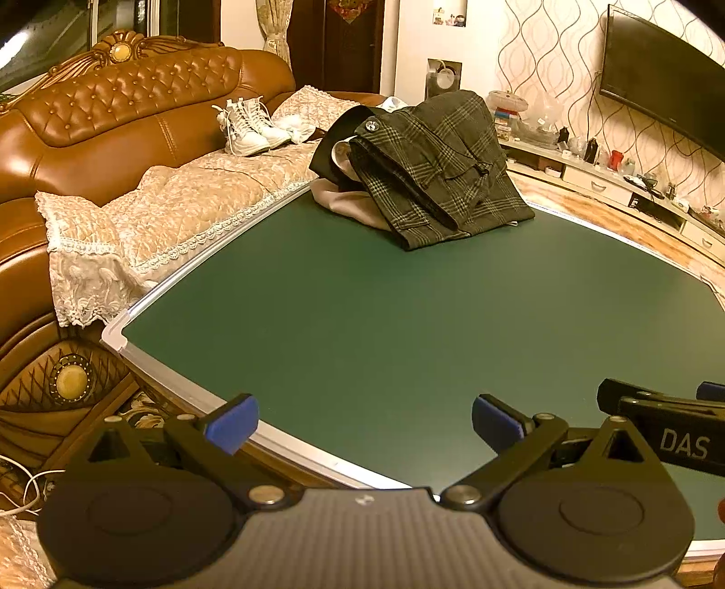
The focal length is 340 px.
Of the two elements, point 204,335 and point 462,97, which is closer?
point 204,335

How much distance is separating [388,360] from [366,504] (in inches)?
8.92

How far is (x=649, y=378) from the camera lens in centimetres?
26.3

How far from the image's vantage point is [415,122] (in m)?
0.392

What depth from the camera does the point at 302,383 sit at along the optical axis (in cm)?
25.3

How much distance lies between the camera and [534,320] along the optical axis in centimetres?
32.9

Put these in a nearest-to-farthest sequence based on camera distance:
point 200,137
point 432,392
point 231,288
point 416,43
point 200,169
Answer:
point 432,392 < point 231,288 < point 200,169 < point 200,137 < point 416,43

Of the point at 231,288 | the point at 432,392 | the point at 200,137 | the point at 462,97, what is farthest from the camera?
the point at 200,137

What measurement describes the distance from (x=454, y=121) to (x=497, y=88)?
1.901 m

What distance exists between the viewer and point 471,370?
27.7 centimetres

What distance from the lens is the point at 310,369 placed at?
0.265 m

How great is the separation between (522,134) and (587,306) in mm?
1850

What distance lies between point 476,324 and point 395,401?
4.92 inches

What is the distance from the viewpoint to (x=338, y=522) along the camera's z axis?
0.167ft

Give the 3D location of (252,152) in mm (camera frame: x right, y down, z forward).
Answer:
(-410, -566, 1054)

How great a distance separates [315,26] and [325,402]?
9.742 feet

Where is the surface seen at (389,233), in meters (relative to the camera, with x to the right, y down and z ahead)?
(0.029, -0.101, 0.425)

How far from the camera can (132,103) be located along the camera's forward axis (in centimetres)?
85.9

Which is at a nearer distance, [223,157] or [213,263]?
[213,263]

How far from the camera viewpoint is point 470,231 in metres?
0.432

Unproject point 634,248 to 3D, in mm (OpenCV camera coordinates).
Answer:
(525, -123, 496)

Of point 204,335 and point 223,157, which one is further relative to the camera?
point 223,157

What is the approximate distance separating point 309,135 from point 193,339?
121.6 cm
